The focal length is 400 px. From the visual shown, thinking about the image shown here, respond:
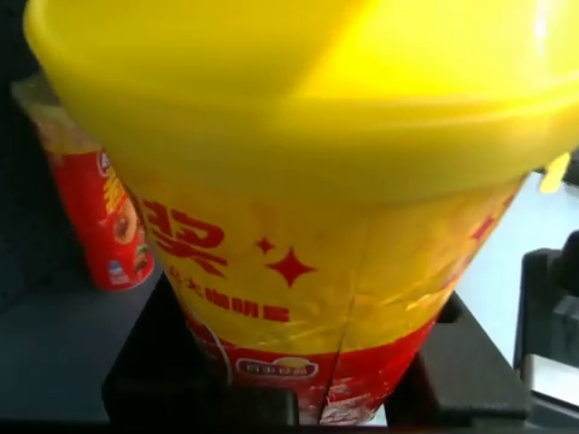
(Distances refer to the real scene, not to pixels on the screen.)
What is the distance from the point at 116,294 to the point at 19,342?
0.085 metres

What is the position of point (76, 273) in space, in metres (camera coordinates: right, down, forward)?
(-0.204, 0.054, 0.367)

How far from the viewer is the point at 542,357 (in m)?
0.352

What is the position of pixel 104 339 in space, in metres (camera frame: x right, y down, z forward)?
(-0.157, 0.104, 0.325)

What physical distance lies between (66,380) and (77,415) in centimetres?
2.9

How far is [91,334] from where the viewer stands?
1.071 feet

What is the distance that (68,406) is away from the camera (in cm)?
28.3

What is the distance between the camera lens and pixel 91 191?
0.243 m

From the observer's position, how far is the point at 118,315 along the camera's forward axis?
345 mm

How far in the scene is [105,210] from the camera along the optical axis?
10.23 inches

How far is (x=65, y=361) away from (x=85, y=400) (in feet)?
0.128

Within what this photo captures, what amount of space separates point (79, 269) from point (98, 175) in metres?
0.175

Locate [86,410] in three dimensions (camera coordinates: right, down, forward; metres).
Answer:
(-0.152, 0.145, 0.284)

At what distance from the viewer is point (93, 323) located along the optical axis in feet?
1.096

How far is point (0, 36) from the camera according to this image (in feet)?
0.815

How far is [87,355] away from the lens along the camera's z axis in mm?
313

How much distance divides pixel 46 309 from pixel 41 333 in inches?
0.95

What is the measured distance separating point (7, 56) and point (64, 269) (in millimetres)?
195
